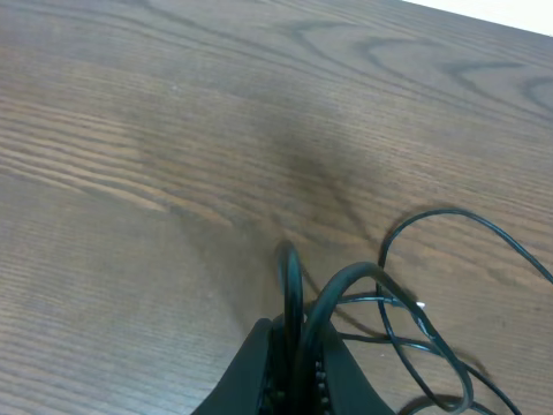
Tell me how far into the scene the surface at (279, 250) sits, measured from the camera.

About 33.1 cm

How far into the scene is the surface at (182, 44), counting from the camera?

About 42.0 cm

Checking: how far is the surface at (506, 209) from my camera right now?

About 36.8 cm

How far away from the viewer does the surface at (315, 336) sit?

About 8.3 cm

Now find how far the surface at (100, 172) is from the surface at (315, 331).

About 32.4 cm

